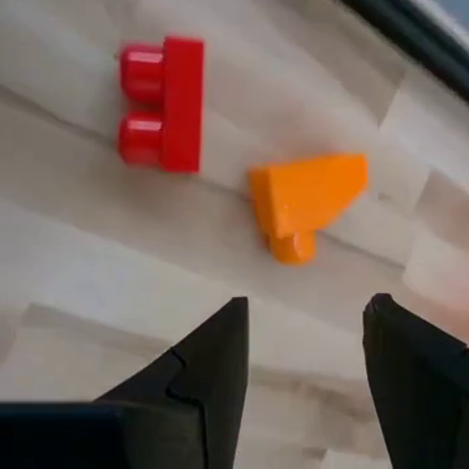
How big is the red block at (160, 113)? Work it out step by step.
Real size ~ 5.8 cm
Opposite edges: (159, 166), (163, 41)
Size in the image = sqrt((163 - 159)**2 + (166 - 41)**2) = 125 px
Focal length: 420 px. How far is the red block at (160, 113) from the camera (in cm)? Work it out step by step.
Distance = focal length * real size / size in the image = 420 * 5.8 / 125 = 19.5 cm
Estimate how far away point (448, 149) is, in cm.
30.7
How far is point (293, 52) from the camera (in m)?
0.25
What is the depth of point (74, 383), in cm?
23.3
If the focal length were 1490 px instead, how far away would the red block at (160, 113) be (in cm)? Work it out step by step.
Distance = focal length * real size / size in the image = 1490 * 5.8 / 125 = 69.1 cm
